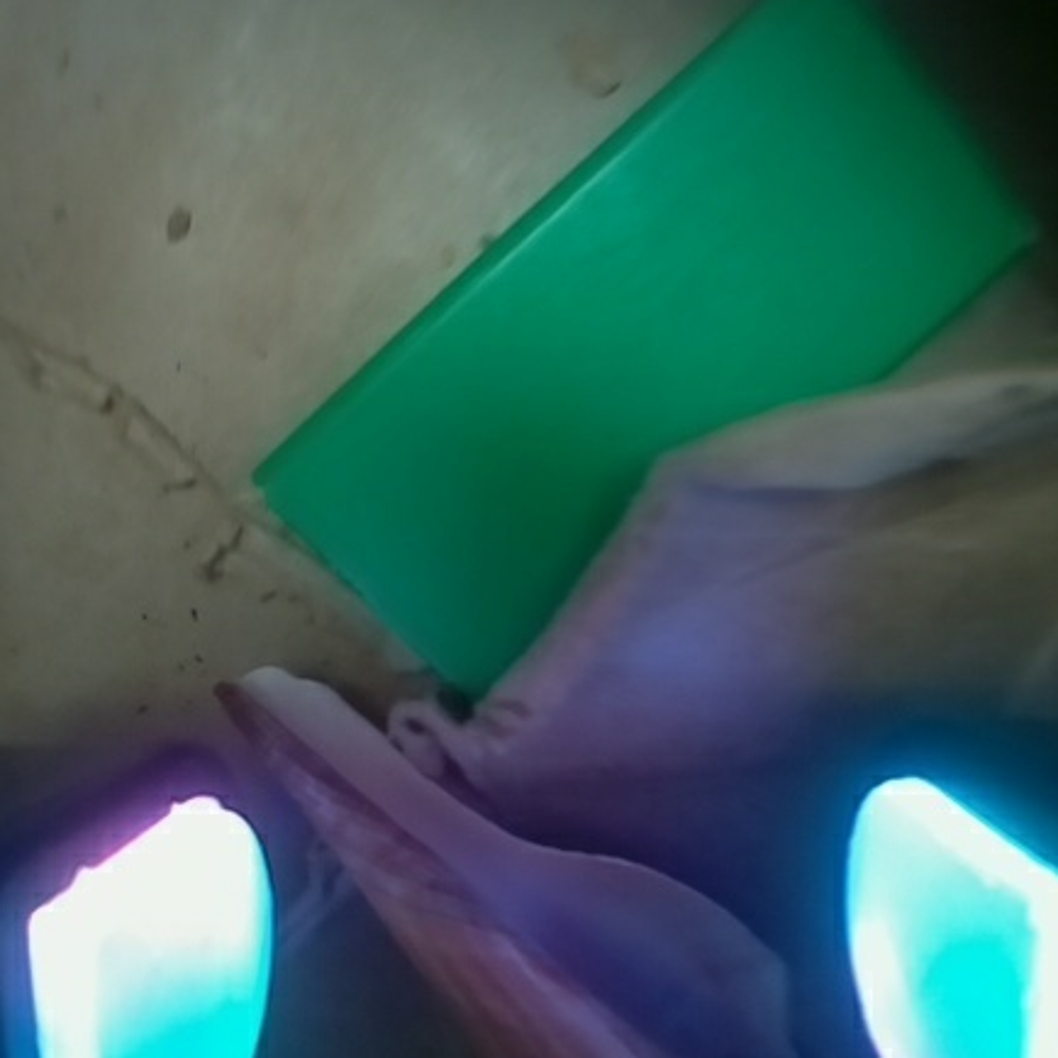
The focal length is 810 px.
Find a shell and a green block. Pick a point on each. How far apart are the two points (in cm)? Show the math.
Shell: at (598, 905), depth ≈ 7.2 cm
Green block: at (659, 310), depth ≈ 6.3 cm
Offset across the image ≈ 5.1 cm
Depth offset = 7.2 - 6.3 = 0.9 cm
Distance = sqrt(offset across the image^2 + depth offset^2) = sqrt(5.1^2 + 0.9^2) = 5.2 cm
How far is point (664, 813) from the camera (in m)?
0.079
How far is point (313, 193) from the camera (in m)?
0.074
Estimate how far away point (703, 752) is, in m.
0.077
